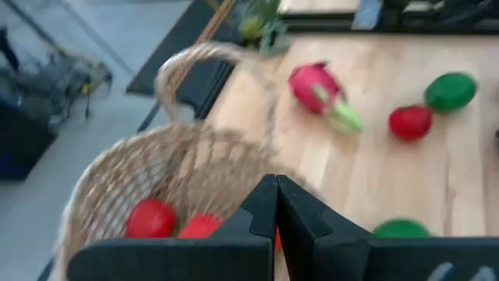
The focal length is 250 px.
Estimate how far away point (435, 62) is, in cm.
52.9
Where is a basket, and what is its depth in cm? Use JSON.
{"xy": [191, 165], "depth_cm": 45.8}
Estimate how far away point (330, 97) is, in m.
0.468
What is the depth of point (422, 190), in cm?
40.3
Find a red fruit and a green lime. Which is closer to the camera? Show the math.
Red fruit: at (151, 222), depth ≈ 40.6 cm
Green lime: at (399, 227), depth ≈ 33.7 cm
Comparison: 33.7 < 40.6
Closer: green lime
